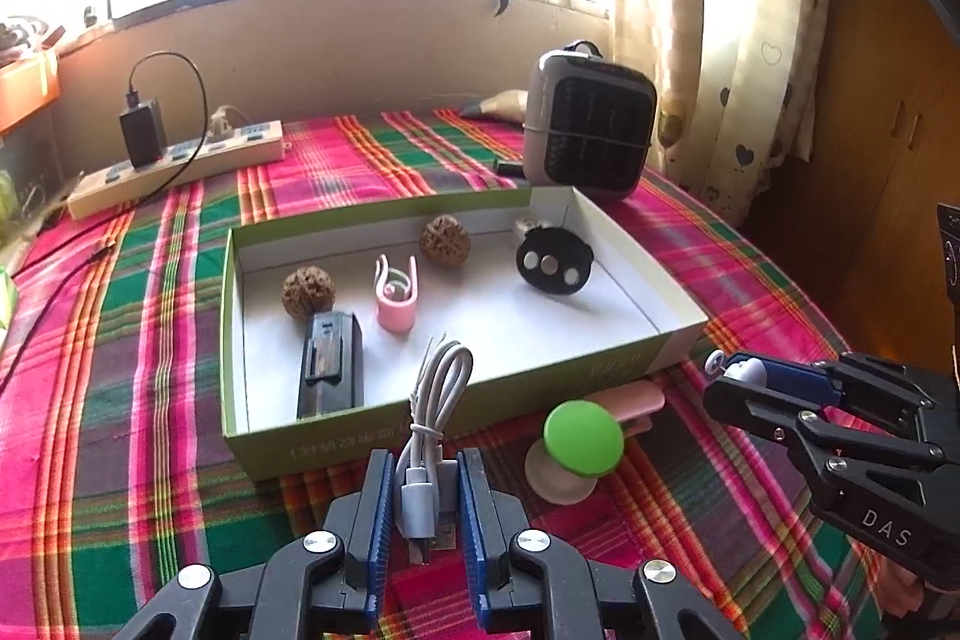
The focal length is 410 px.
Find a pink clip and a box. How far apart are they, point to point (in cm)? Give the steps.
Pink clip: at (395, 289), depth: about 21.5 cm
Box: at (540, 349), depth: about 21.5 cm
Gap in the image plane: about 8.4 cm
Depth gap = 21.5 - 21.5 = 0.0 cm
Total distance = sqrt(gap in the image plane^2 + depth gap^2) = sqrt(8.4^2 + 0.0^2) = 8.4 cm
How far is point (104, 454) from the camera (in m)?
0.156
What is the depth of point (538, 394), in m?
0.174
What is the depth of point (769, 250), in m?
0.748
